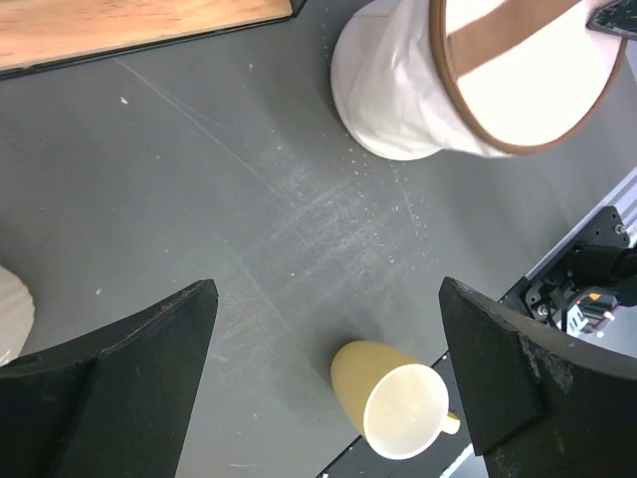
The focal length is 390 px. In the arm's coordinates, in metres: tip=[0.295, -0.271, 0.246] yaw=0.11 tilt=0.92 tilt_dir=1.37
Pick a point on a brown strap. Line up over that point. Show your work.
Brown strap: pixel (494, 34)
Where the gripper would land: (238, 258)
Error right in the image ≈ 0.132 m
Error up in the image ≈ 0.144 m
Image right, in the arm's axes = (cos(yaw), sin(yaw)) = (cos(0.11), sin(0.11)) = (0.994, 0.110)
Image up, in the arm's axes = (-sin(yaw), cos(yaw)) = (-0.110, 0.994)
Move = error right × image right + error up × image up = 0.132 × (0.994, 0.110) + 0.144 × (-0.110, 0.994) = (0.115, 0.158) m
Goal = tip + move = (0.295, -0.271) + (0.115, 0.158) = (0.410, -0.113) m
Distance to move = √(0.115² + 0.158²) = 0.195 m
Lined up before the move (within 0.02 m)? 0.195 ≥ 0.02, so no
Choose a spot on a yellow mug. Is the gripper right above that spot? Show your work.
Yellow mug: pixel (394, 398)
Where the gripper would land: (238, 258)
Error right in the image ≈ 0.144 m
Error up in the image ≈ -0.139 m
Image right, in the arm's axes = (cos(yaw), sin(yaw)) = (cos(0.11), sin(0.11)) = (0.994, 0.110)
Image up, in the arm's axes = (-sin(yaw), cos(yaw)) = (-0.110, 0.994)
Move = error right × image right + error up × image up = 0.144 × (0.994, 0.110) + (-0.139) × (-0.110, 0.994) = (0.158, -0.122) m
Goal = tip + move = (0.295, -0.271) + (0.158, -0.122) = (0.453, -0.393) m
Distance to move = √(0.158² + (-0.122)²) = 0.200 m
Lined up (within 0.02 m)? 0.200 ≥ 0.02, so no
